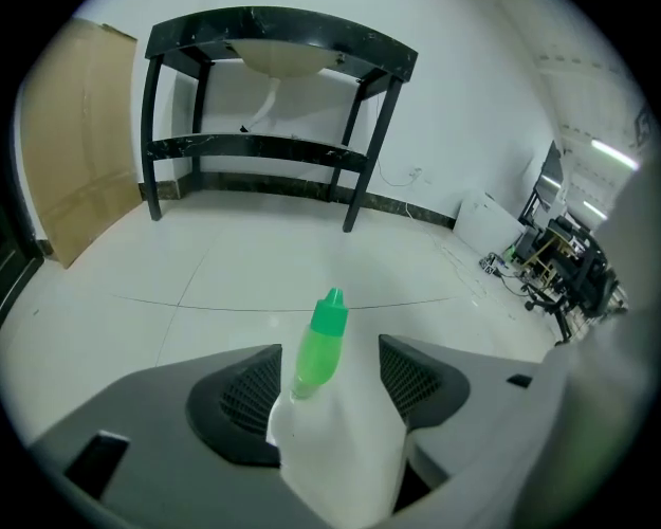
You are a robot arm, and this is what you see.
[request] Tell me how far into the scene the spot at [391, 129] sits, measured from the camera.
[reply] 82.5 cm.
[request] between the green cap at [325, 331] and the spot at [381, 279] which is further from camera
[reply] The spot at [381, 279].
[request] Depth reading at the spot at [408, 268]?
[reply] 64.2 cm.
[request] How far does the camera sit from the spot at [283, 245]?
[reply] 55.8 cm.
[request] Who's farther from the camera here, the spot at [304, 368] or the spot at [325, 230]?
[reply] The spot at [325, 230].
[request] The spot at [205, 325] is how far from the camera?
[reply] 27.3 cm.
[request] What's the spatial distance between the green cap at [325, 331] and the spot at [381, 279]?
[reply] 45.2 cm.
